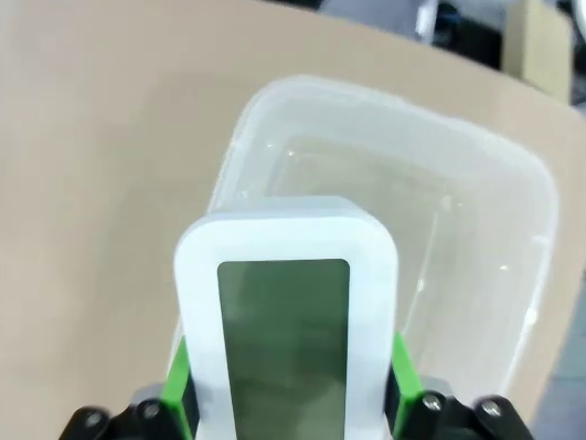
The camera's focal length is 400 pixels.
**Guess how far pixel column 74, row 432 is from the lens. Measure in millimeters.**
84 mm

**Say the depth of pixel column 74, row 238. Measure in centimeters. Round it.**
33 cm

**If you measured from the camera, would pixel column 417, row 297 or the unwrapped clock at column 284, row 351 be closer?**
The unwrapped clock at column 284, row 351

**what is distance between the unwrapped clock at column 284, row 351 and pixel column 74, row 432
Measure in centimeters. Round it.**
6 cm

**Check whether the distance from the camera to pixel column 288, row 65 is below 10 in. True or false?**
False

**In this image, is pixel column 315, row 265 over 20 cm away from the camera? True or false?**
False

